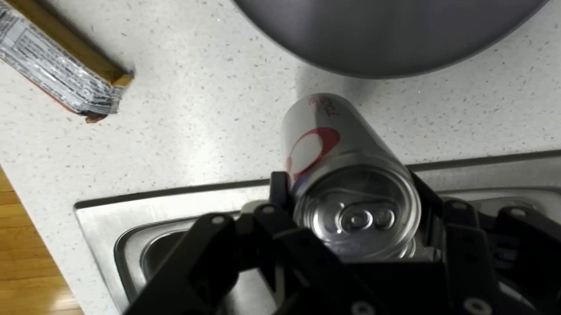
(1) From this vantage point, how far off is the surface at <511, 130> in mm? No need to be exact. Tell me briefly.
Solution: Approximately 272 millimetres.
(2) From this vantage point, how far off is the can at <326, 131> in mm? No need to be exact. Tell me briefly.
Solution: Approximately 158 millimetres.
(3) From this vantage point, how far off is the surface at <25, 33> in mm? No need to be exact. Tell me briefly.
Solution: Approximately 203 millimetres.
(4) From this vantage point, how far off is the surface at <195, 152> in mm? No need to be exact. Tell me briefly.
Solution: Approximately 272 millimetres.
(5) From this vantage point, how far off is the surface at <173, 229> in mm? No need to be exact. Tell me briefly.
Solution: Approximately 310 millimetres.
(6) From this vantage point, how far off is the surface at <136, 176> in mm? No need to be exact. Tell me briefly.
Solution: Approximately 280 millimetres.
(7) From the camera, how far is the surface at <126, 286> in mm? No need to be exact. Tell me briefly.
Solution: Roughly 336 millimetres.
